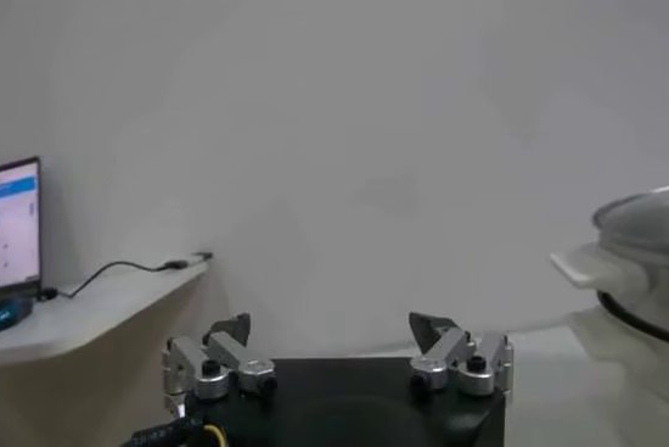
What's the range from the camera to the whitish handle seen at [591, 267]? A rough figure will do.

The estimated depth of the whitish handle seen at [591, 267] from the camera is 31 cm.

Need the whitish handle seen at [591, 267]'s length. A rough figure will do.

The object referred to as the whitish handle seen at [591, 267] is roughly 7 cm long.

